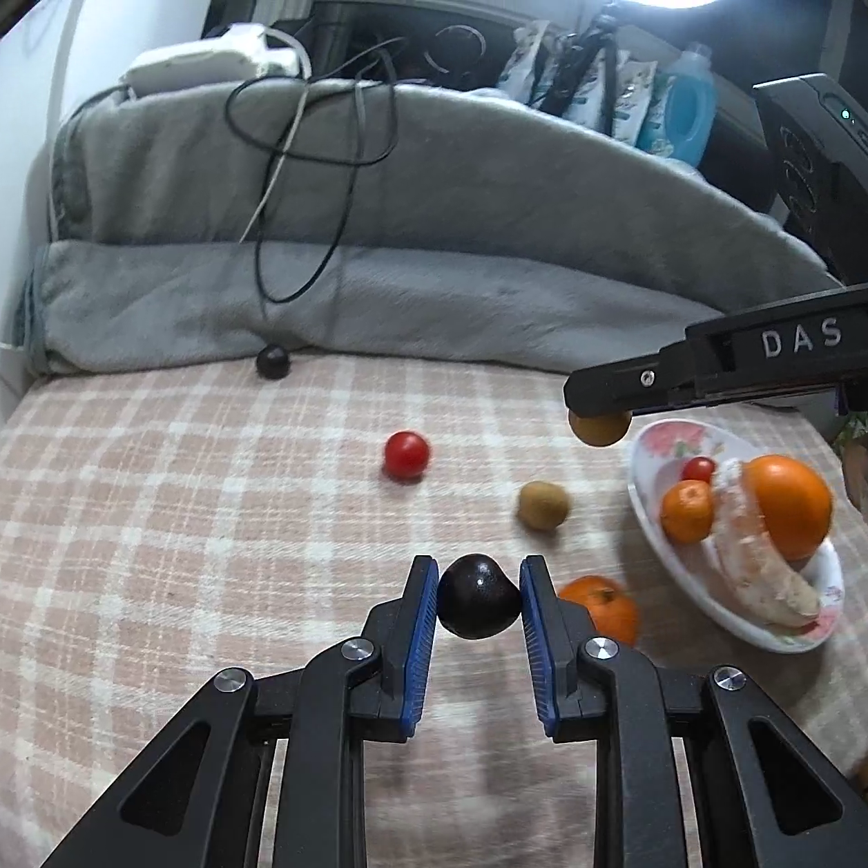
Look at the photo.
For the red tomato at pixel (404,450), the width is 23 millimeters.
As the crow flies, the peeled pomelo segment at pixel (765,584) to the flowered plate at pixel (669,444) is 118 millimeters.
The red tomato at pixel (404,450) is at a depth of 214 millimeters.
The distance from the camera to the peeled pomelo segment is 172 millimeters.
